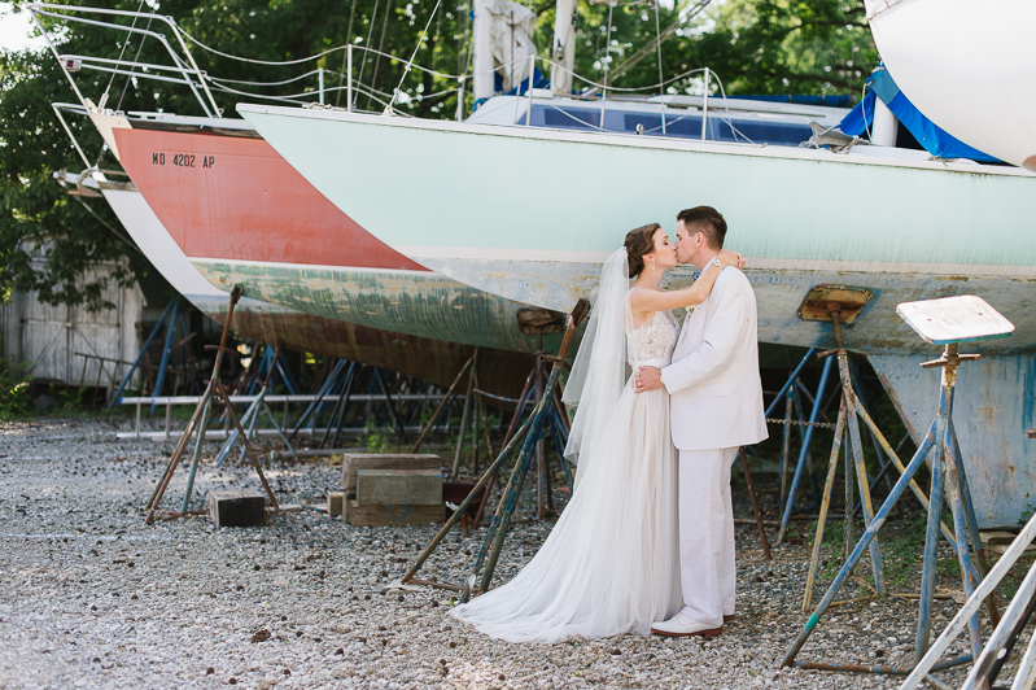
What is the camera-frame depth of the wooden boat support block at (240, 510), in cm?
542.2
